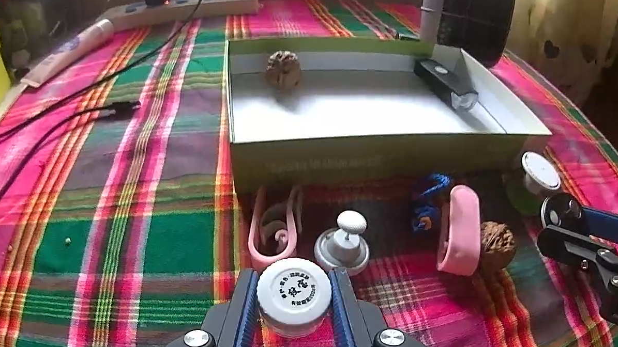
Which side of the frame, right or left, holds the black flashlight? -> right
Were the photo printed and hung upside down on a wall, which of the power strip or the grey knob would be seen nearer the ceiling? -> the grey knob
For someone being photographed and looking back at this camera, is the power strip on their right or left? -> right
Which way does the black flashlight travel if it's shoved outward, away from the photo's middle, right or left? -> right
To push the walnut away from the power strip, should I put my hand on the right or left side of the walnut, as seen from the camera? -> left
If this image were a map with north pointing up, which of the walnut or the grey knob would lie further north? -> the walnut
